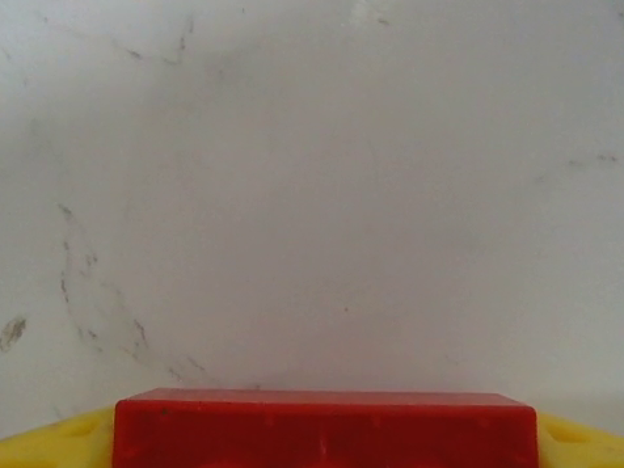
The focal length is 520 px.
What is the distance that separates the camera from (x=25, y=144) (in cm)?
11.4

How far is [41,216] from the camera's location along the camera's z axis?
11.1 cm

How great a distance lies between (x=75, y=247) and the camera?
0.359 feet

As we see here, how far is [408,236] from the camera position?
0.105m

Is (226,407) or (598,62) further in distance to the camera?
(598,62)

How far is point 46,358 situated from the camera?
10.6 cm

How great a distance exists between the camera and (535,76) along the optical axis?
0.110 m

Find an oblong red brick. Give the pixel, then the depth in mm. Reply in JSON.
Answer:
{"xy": [320, 450], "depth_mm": 76}

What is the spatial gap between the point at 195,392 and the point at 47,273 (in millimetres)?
42

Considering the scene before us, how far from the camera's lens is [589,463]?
0.226ft

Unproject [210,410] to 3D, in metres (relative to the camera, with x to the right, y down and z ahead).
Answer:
(-0.016, 0.027, 0.079)

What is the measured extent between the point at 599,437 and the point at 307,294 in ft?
0.183

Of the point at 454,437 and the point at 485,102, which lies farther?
the point at 485,102

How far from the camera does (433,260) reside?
0.104m

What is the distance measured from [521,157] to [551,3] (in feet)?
0.120

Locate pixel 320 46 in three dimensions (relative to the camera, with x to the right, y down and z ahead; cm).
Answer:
(0.2, -4.1, 11.4)

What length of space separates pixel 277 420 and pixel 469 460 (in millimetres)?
30
